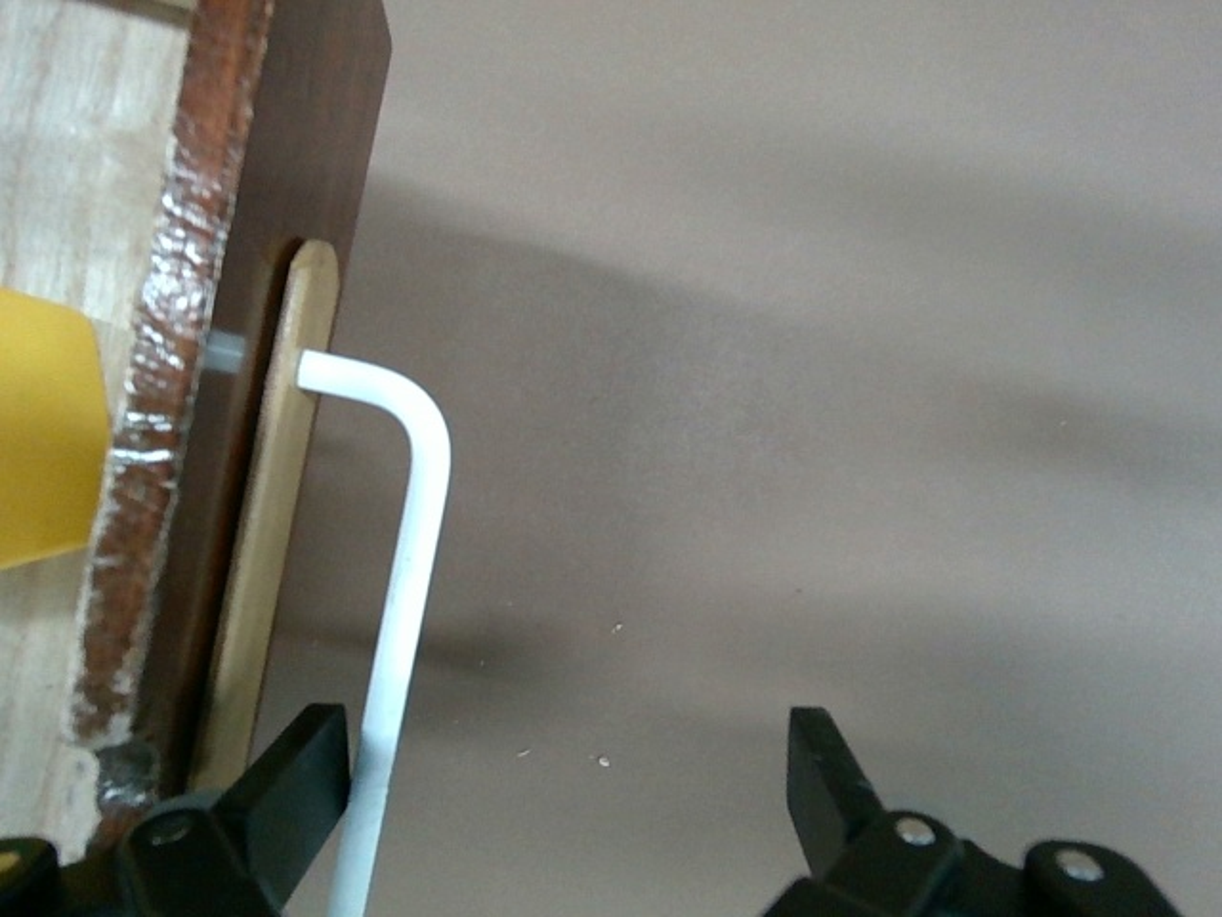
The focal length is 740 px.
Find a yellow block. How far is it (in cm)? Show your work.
Pixel: (52, 392)
Opposite edges: (54, 304), (54, 553)
Apparent size = 553 - 304 = 249 px
Actual size ≈ 5.9 cm
Distance = focal length · actual size / apparent size = 740 · 5.9 / 249 = 17.5 cm
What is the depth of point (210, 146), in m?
0.107
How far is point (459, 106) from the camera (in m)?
0.284
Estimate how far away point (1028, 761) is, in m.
0.318
